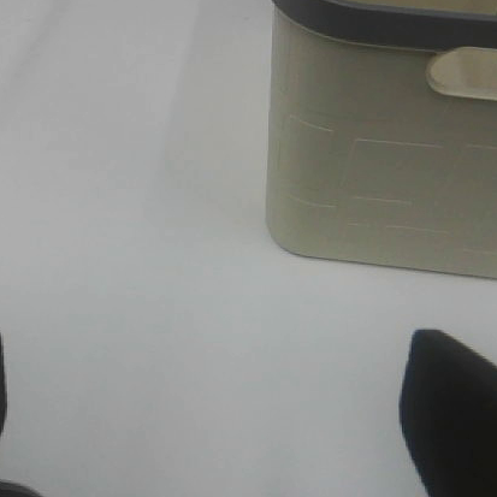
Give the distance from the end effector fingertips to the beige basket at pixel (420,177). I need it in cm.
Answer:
roughly 26.4 cm
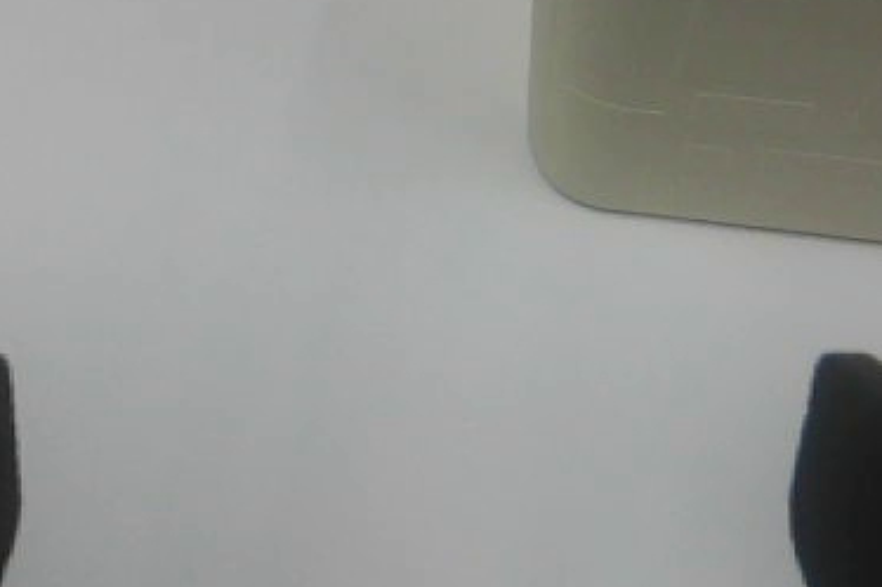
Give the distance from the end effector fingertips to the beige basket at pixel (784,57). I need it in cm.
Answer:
roughly 26.2 cm
